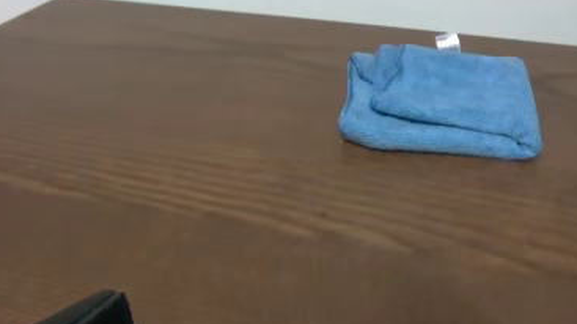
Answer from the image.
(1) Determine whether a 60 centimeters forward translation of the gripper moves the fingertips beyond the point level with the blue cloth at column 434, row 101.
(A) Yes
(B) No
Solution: A
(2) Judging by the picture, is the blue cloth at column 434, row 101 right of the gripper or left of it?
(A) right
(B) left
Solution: A
